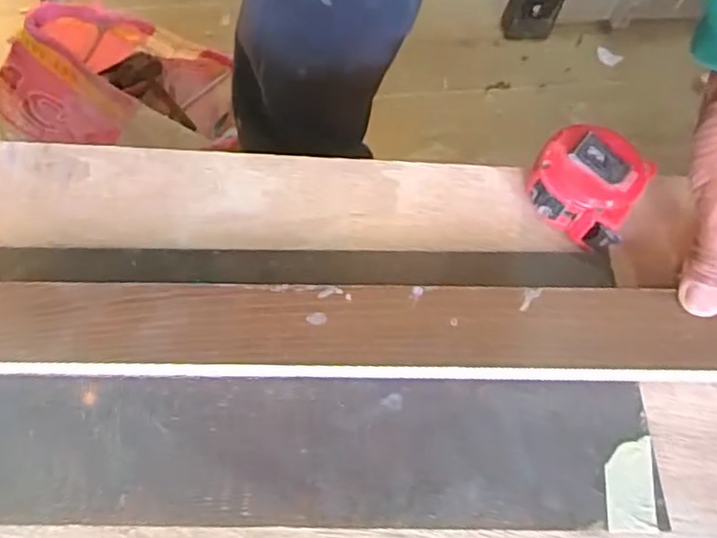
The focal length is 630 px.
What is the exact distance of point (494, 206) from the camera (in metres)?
0.417

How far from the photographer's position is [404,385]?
358mm

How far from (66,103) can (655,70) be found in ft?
2.876

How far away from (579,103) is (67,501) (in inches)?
35.42

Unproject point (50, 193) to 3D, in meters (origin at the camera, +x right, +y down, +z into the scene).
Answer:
(-0.199, -0.049, 0.390)

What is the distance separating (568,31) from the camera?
1056mm

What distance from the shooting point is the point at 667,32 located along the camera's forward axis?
108.2 centimetres

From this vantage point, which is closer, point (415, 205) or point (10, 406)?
point (10, 406)

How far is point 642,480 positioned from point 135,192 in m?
0.338

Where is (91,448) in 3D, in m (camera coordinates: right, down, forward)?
(-0.144, 0.097, 0.326)

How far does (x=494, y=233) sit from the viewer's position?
1.348 feet

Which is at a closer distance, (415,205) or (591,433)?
(591,433)

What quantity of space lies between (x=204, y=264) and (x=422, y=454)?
168 mm

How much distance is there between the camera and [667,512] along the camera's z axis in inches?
13.43

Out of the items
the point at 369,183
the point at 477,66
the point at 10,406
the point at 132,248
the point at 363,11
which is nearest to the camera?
the point at 10,406

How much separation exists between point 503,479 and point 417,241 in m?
0.146

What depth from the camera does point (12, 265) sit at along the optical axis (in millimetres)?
366

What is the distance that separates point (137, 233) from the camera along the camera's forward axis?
0.385 m

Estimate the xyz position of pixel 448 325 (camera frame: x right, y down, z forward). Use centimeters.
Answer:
(4.9, 3.1, 35.1)

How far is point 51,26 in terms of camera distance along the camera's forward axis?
2.216ft

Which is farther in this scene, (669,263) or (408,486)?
(669,263)

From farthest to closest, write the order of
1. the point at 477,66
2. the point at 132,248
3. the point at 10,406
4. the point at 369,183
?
the point at 477,66 > the point at 369,183 > the point at 132,248 > the point at 10,406

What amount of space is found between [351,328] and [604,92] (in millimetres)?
799
